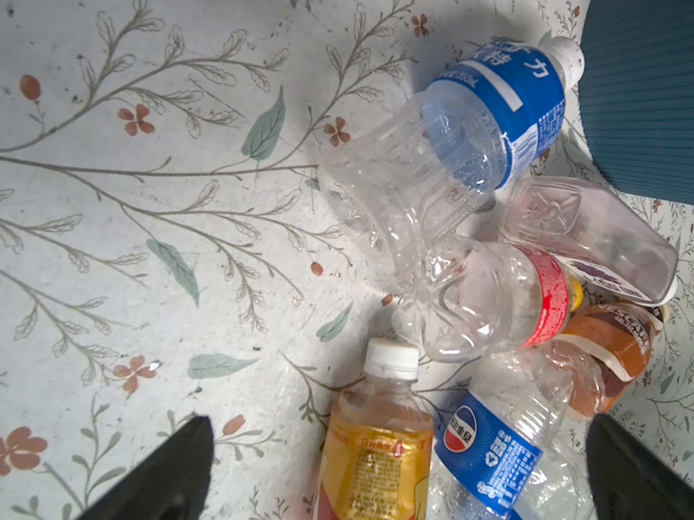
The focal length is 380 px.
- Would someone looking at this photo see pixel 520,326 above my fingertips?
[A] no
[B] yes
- B
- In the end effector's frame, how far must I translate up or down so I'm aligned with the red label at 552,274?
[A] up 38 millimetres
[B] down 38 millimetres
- B
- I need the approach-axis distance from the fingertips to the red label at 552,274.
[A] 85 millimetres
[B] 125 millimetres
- B
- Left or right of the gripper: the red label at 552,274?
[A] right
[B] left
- A
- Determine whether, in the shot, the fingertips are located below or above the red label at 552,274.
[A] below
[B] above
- A
